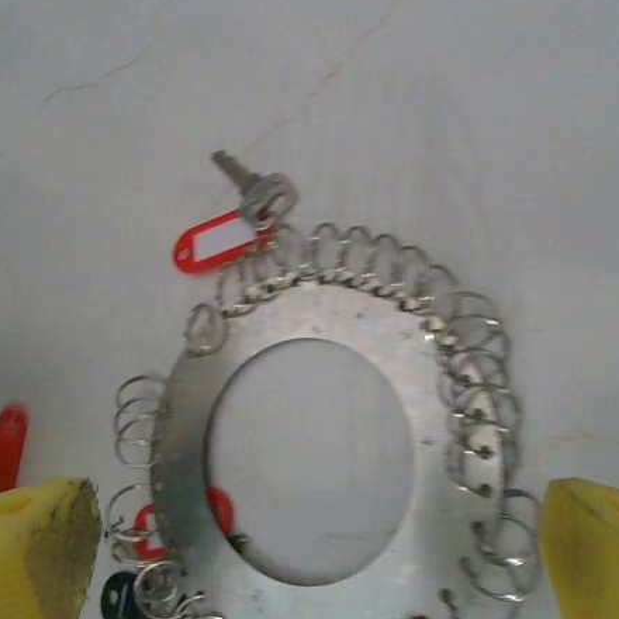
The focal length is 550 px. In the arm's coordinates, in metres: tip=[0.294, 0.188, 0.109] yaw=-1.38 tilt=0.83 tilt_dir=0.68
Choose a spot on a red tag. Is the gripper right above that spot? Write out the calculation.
Red tag: pixel (217, 242)
Spot straight below the gripper: (452, 475)
Error right in the picture ≈ -0.096 m
Error up in the picture ≈ 0.094 m
Picture right, in the arm's axes = (cos(yaw), sin(yaw)) = (cos(-1.38), sin(-1.38)) = (0.190, -0.982)
Picture up, in the arm's axes = (-sin(yaw), cos(yaw)) = (0.982, 0.190)
Move = error right * picture right + error up * picture up = -0.096 * (0.190, -0.982) + 0.094 * (0.982, 0.190) = (0.074, 0.112) m
New position = tip + move = (0.294, 0.188) + (0.074, 0.112) = (0.368, 0.300) m
Distance to move = sqrt(0.074^2 + 0.112^2) = 0.134 m
Lined up (within 0.02 m)? 0.134 >= 0.02, so no
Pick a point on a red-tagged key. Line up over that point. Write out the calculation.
Red-tagged key: pixel (4, 457)
Spot straight below the gripper: (452, 475)
Error right in the picture ≈ -0.225 m
Error up in the picture ≈ 0.001 m
Picture right, in the arm's axes = (cos(yaw), sin(yaw)) = (cos(-1.38), sin(-1.38)) = (0.190, -0.982)
Picture up, in the arm's axes = (-sin(yaw), cos(yaw)) = (0.982, 0.190)
Move = error right * picture right + error up * picture up = -0.225 * (0.190, -0.982) + 0.001 * (0.982, 0.190) = (-0.042, 0.221) m
New position = tip + move = (0.294, 0.188) + (-0.042, 0.221) = (0.252, 0.409) m
Distance to move = sqrt((-0.042)^2 + 0.221^2) = 0.225 m
Lined up before moving (within 0.02 m)? 0.225 >= 0.02, so no
